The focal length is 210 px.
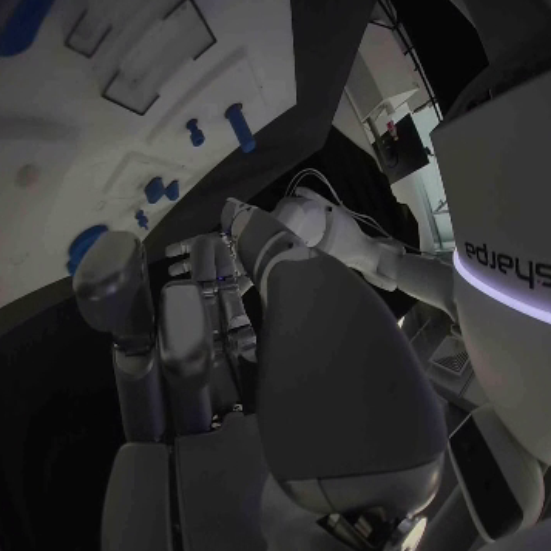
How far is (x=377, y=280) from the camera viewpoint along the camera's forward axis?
54.7 cm

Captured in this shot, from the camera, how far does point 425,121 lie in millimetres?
2120

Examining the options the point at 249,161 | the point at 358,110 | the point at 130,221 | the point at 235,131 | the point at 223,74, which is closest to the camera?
the point at 223,74

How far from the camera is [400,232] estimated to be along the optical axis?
1.331m

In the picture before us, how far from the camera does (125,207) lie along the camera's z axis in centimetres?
22.1

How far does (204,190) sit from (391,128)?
1493 millimetres

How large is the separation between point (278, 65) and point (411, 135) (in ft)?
5.080

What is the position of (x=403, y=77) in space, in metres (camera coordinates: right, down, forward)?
(0.915, -1.163, 1.090)

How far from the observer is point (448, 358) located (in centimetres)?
224.1

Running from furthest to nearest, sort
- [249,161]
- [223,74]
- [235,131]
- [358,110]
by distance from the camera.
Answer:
[358,110]
[249,161]
[235,131]
[223,74]

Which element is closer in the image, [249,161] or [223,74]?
[223,74]

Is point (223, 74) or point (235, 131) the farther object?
point (235, 131)

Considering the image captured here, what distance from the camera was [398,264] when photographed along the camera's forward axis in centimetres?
49.8

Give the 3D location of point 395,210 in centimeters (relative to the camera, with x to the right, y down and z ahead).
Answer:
(87.4, -38.7, 134.9)

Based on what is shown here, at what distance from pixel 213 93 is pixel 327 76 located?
18.2cm

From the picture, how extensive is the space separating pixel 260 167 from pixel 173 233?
0.828 feet

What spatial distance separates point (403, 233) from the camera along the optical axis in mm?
1321

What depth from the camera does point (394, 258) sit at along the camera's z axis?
0.511 m

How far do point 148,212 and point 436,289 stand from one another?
23.20 inches

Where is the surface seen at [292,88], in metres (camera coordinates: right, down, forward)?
(0.021, -0.196, 0.232)

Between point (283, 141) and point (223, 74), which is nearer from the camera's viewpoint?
point (223, 74)

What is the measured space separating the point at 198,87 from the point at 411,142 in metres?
1.643

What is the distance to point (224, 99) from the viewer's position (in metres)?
0.176
